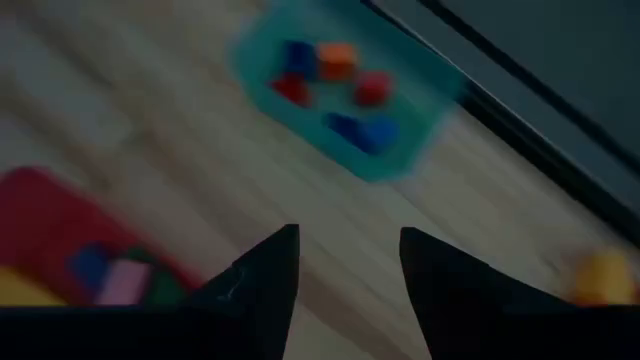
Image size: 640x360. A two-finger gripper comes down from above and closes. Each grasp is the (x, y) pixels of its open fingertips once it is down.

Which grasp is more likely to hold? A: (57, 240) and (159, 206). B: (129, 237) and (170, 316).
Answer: B

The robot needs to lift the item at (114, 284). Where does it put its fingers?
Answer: [[125, 311], [135, 239]]

